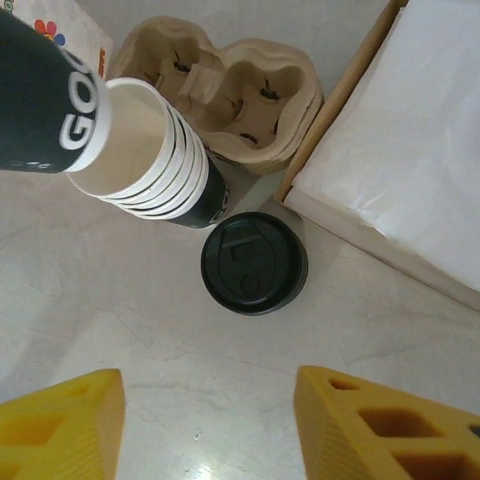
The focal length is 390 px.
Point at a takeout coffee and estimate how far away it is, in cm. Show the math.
Position in the image: (194, 192)
Edges: (137, 216), (180, 114)
Apparent size = sqrt((180 - 137)^2 + (216 - 114)^2) = 111 px
Actual size: about 8.8 cm
Depth = focal length * actual size / apparent size = 390 * 8.8 / 111 = 30.9 cm
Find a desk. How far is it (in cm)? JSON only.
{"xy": [66, 310], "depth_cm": 48.6}
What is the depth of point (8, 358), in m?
0.51
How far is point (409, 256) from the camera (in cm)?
30.7
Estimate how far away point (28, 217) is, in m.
0.54
